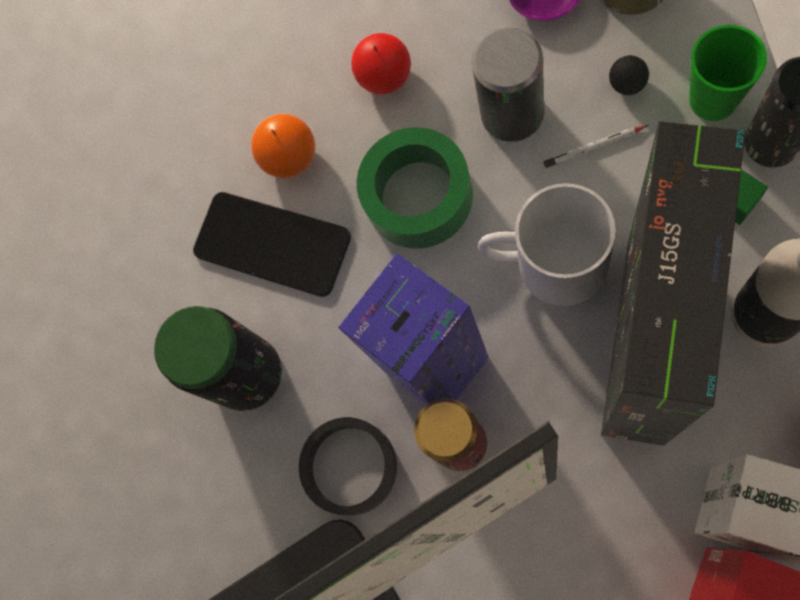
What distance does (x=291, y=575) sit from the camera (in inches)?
35.27

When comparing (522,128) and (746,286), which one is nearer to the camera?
(746,286)

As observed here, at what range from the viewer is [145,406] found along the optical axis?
97.0 centimetres

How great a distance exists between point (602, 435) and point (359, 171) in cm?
35.1

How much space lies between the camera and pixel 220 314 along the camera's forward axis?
2.728ft

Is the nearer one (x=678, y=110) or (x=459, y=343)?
(x=459, y=343)

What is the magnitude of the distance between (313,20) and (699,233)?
22.73 inches

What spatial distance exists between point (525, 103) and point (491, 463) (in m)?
0.547

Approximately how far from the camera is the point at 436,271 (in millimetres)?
955

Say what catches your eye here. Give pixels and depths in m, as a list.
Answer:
- mug (559, 243): 0.938 m
- phone (272, 243): 0.982 m

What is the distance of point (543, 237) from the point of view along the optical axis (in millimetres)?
942

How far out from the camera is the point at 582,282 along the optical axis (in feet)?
2.784

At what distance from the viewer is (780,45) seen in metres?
1.879

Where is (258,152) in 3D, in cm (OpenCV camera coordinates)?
(-14.5, -15.1, 96.0)

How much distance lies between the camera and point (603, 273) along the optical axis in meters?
0.877

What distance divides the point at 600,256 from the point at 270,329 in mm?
342

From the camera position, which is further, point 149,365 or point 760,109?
point 149,365

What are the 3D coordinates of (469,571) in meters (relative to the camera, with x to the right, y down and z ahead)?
(0.065, 0.255, 0.881)
